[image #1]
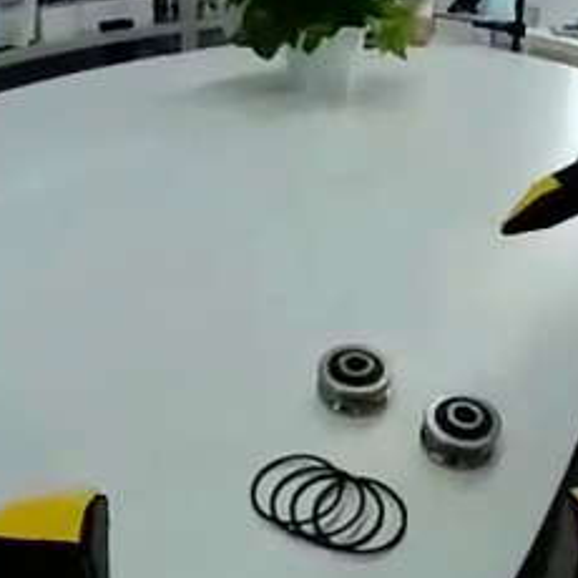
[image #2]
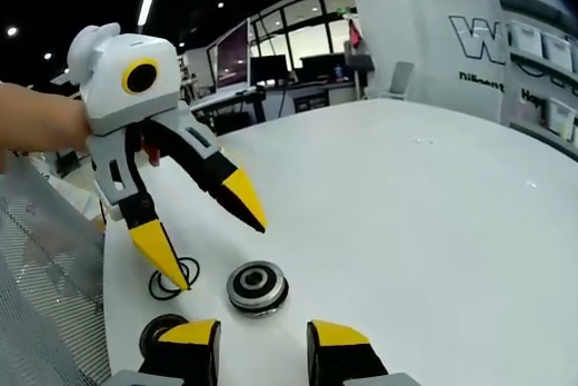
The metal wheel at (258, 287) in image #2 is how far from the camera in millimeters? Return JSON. {"value_mm": 153}
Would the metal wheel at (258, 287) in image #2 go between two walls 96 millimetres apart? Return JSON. {"value": true}
